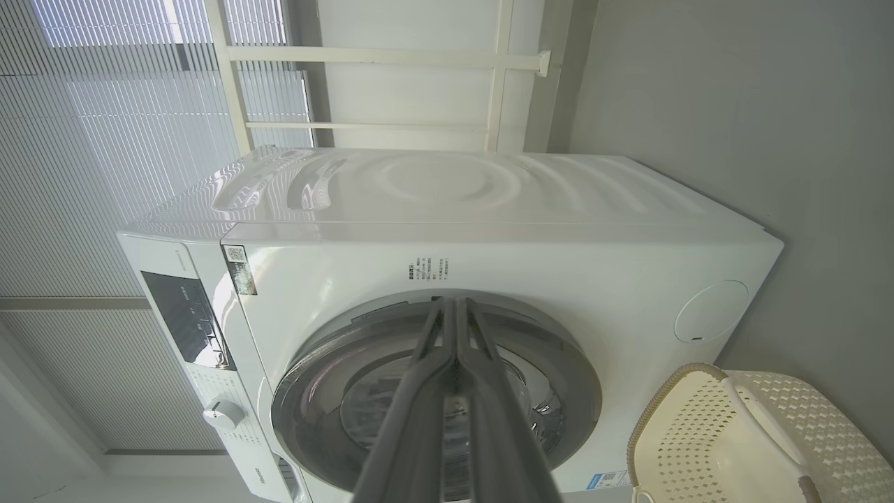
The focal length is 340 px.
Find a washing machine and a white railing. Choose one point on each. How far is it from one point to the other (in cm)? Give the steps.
Washing machine: at (299, 260), depth ~ 38.3 cm
White railing: at (498, 60), depth ~ 109.6 cm
Gap in the image plane ~ 77.6 cm
Depth gap = 109.6 - 38.3 = 71.3 cm
Straight-line distance = sqrt(gap in the image plane**2 + depth gap**2) = sqrt(77.6**2 + 71.3**2) = 105.4 cm
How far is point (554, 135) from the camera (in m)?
1.080
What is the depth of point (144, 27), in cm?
110.8
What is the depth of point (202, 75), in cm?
119.7
